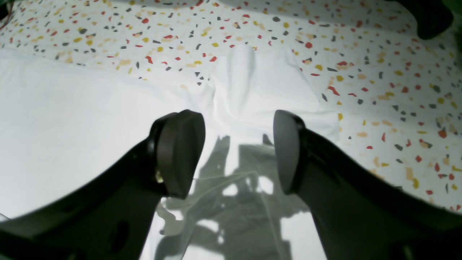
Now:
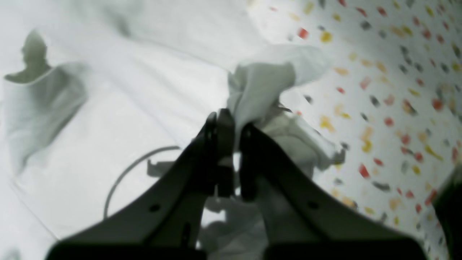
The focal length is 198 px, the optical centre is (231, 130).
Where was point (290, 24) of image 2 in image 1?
[322, 129]
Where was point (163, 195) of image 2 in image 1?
on the gripper
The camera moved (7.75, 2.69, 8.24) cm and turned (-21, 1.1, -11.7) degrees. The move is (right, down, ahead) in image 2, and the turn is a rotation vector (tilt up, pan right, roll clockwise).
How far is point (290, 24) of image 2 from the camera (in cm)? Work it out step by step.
Match in image 1: (322, 129)
Lens distortion: small
With the camera's turn undone = (322, 129) rotated by (21, -1.1, 11.7) degrees = (328, 74)
Parallax in y = 74 − 24 = 50 px
Pixels from centre = 74 − 130 = -56 px
Depth = (focal length × move down − pixels from centre × move ahead) ÷ parallax = (198 × 2.69 − (-56) × 8.24) ÷ 50 = (532.62 − (-461.44)) ÷ 50 = 994.06 ÷ 50 = 19.9 cm
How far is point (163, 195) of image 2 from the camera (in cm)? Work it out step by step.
Match in image 1: it moves with the camera, so can't triangulate
Depth by eye ≈ 6.2 cm
